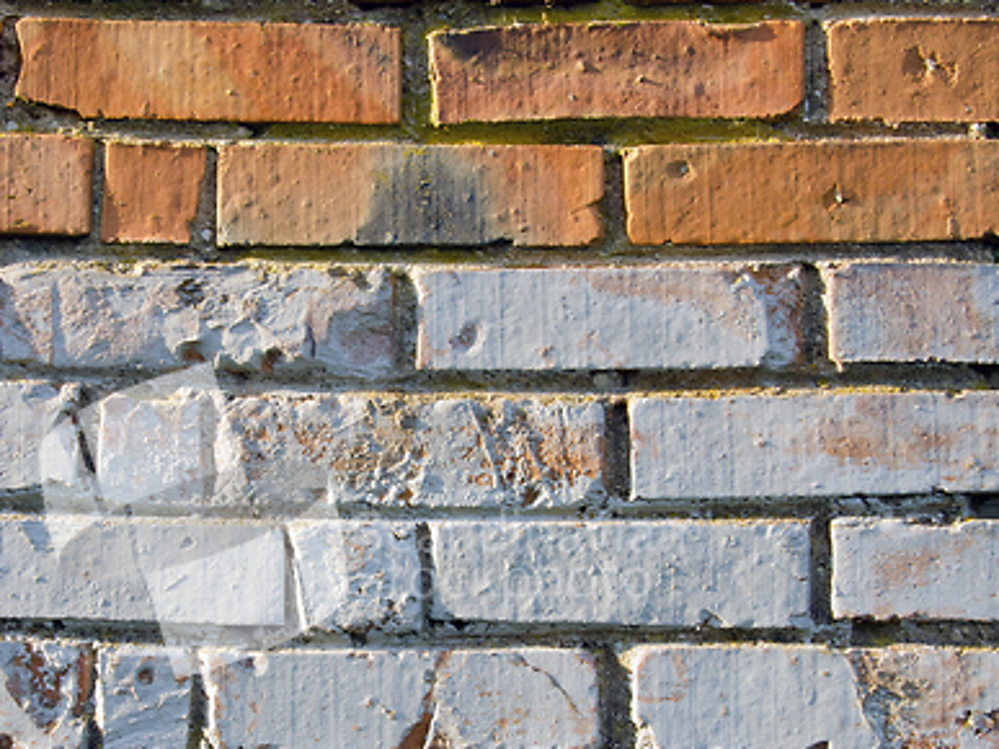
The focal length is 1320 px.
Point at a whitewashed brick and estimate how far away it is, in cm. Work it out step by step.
Location: (605, 316)
Edge pixels: (424, 321), (801, 316)
Span in the image = sqrt((801 - 424)^2 + (321 - 316)^2) = 377 px
Real span: about 22.4 cm
Depth = focal length * real span / span in the image = 1320 * 22.4 / 377 = 78.4 cm
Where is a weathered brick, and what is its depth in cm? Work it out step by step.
Location: (202, 316)
Edge pixels: (1, 311), (393, 321)
Span in the image = sqrt((393 - 1)^2 + (321 - 311)^2) = 392 px
Real span: about 23.3 cm
Depth = focal length * real span / span in the image = 1320 * 23.3 / 392 = 78.5 cm
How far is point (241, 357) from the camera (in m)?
0.780
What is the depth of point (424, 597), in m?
0.768
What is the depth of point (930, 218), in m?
0.785
